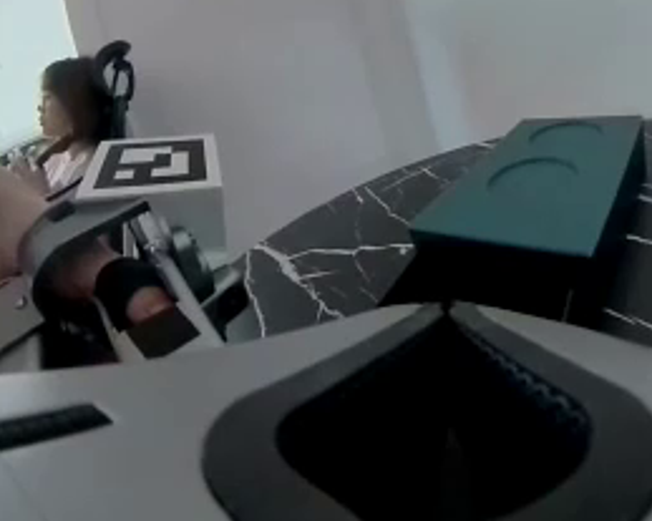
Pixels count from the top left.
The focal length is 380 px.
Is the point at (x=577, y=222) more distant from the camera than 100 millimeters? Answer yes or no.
yes
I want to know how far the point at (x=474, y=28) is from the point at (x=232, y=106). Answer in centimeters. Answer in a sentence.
The distance separating the point at (x=474, y=28) and the point at (x=232, y=106) is roughly 99.2 centimeters.
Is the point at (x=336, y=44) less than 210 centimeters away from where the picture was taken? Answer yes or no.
yes
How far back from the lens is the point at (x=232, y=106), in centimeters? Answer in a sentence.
From where the picture was taken, the point at (x=232, y=106) is about 140.1 centimeters away.
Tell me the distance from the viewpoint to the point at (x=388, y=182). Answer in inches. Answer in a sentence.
Along the camera's viewing axis, the point at (x=388, y=182) is 22.4 inches out.
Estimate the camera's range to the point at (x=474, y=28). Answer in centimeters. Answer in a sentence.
The camera sees the point at (x=474, y=28) at a depth of 68.3 centimeters.
